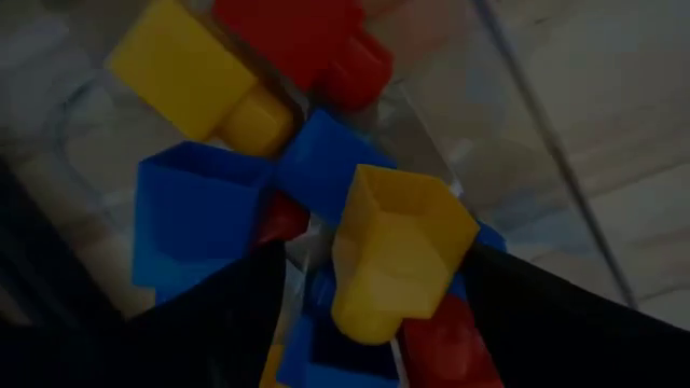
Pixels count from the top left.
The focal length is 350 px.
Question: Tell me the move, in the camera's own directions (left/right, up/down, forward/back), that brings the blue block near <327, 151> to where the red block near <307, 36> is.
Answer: 1 centimetre left, 3 centimetres up and 1 centimetre back.

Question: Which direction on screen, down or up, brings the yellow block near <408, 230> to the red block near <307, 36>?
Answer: Up.

